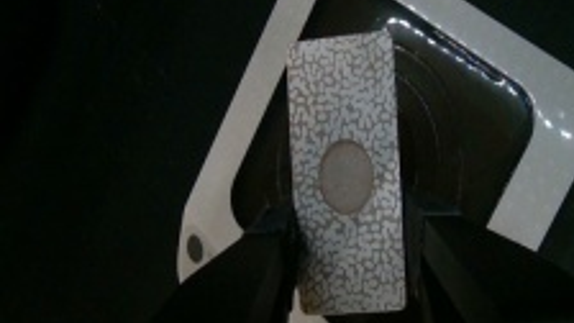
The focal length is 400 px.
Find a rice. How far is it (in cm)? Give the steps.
Position in the image: (342, 173)
Opposite edges: (292, 176), (399, 171)
Size in the image = sqrt((399 - 292)**2 + (176 - 171)**2) = 107 px
Physical size ~ 3.5 cm
Distance = focal length * physical size / size in the image = 400 * 3.5 / 107 = 13.1 cm
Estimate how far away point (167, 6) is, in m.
0.29
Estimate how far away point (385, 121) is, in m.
0.13
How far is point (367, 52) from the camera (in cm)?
12.9
